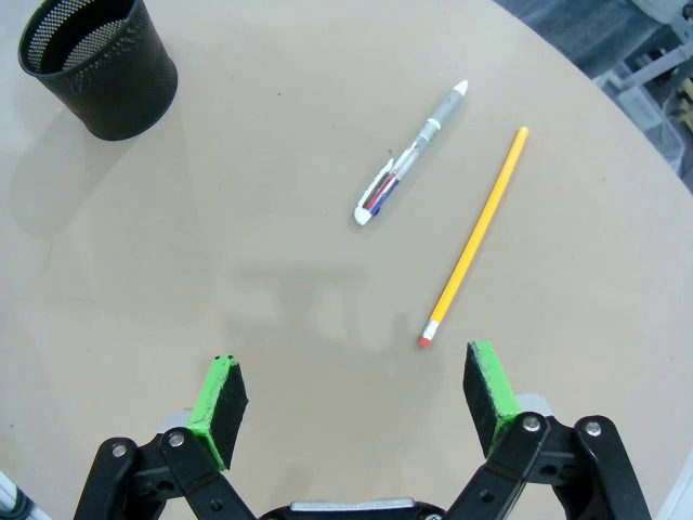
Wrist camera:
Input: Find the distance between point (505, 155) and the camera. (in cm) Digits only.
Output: 27.5
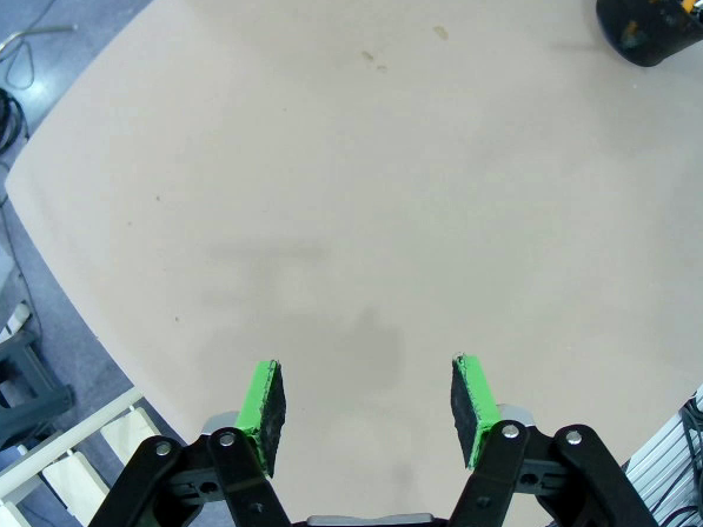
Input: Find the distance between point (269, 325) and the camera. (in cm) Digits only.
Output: 30.8
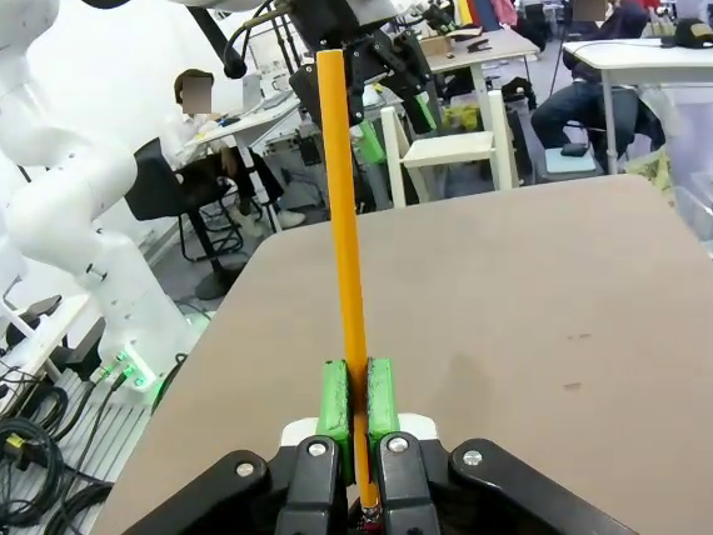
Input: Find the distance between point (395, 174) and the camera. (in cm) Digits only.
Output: 143.4
